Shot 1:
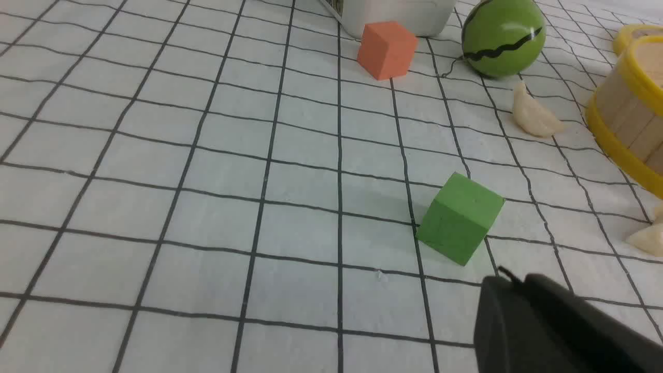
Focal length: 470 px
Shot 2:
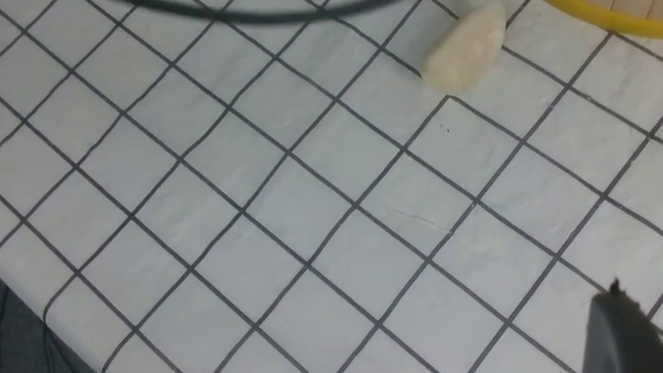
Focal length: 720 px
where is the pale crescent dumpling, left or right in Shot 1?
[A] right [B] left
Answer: A
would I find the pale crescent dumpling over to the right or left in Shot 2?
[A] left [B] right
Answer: B
